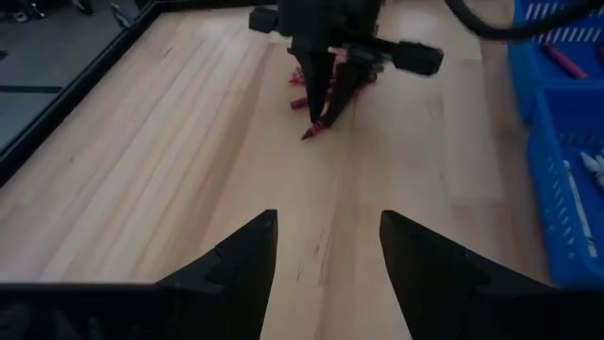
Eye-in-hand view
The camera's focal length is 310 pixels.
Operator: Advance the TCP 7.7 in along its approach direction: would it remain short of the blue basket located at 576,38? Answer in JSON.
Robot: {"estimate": true}
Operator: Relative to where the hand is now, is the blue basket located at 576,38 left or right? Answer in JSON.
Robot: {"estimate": "right"}
